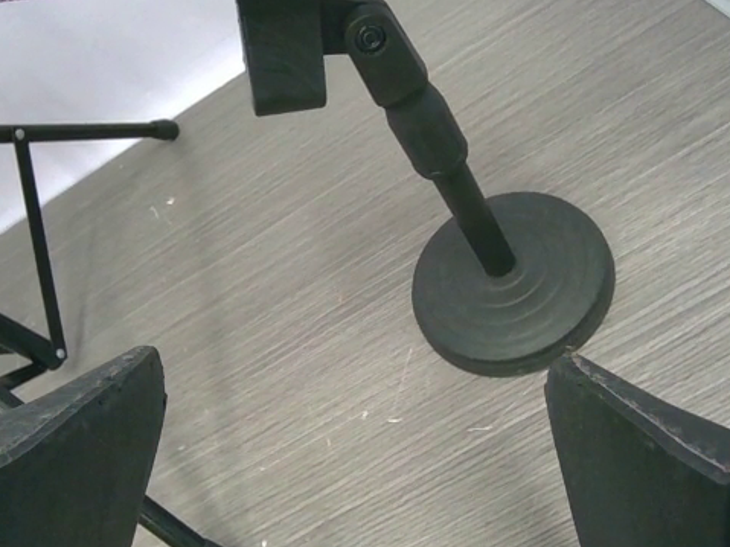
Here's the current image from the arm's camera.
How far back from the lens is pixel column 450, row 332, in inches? I'd estimate 13.6 inches.
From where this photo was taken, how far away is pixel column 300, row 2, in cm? Approximately 20.6 centimetres.
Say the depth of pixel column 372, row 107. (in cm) I'd say 49.1 centimetres.
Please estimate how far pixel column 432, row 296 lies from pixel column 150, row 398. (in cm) Approximately 23.6 centimetres.
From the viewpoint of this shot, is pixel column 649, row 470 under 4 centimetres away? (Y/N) N
